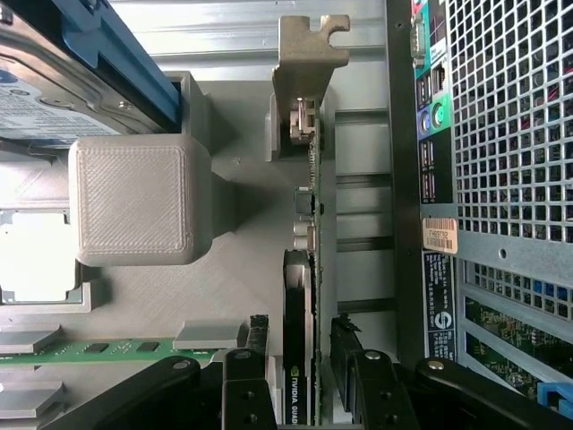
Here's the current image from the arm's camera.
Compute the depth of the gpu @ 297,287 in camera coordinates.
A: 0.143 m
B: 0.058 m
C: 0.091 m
A
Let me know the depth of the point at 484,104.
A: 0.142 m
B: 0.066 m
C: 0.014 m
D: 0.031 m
A
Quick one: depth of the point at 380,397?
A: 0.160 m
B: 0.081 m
B
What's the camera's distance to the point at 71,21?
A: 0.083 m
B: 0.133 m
A
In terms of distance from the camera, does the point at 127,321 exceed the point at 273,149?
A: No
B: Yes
B
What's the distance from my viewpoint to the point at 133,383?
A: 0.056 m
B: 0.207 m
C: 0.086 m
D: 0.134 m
C
